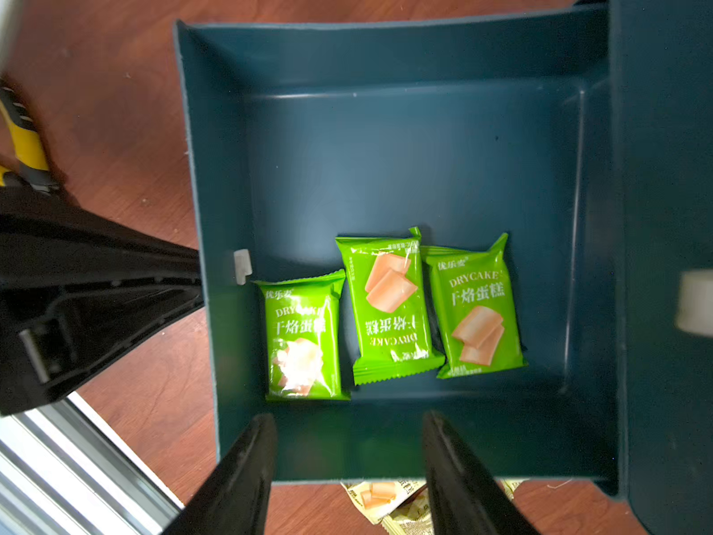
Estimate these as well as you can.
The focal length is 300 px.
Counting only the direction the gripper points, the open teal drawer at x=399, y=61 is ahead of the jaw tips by 11.4 cm.
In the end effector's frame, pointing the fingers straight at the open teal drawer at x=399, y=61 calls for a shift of 2.2 cm right and 10.6 cm up.
